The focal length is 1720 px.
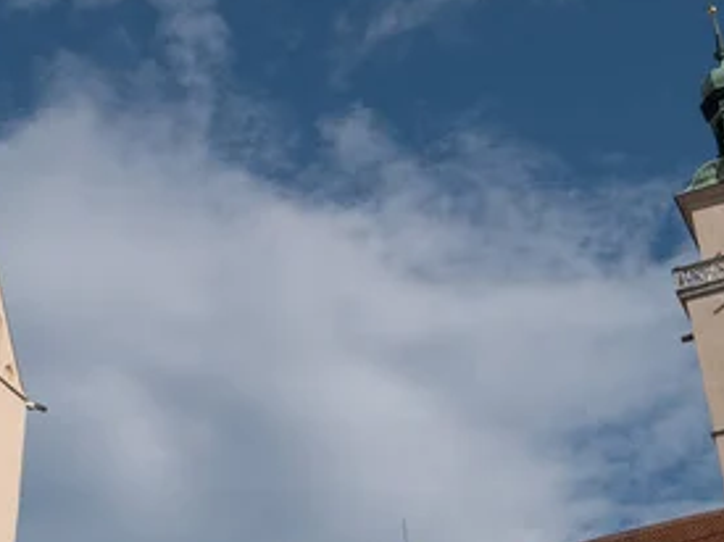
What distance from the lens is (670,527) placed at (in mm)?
23794

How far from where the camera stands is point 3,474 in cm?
2582

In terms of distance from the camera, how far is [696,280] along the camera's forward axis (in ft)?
108

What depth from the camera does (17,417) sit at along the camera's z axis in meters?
26.8

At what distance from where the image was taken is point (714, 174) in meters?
34.7
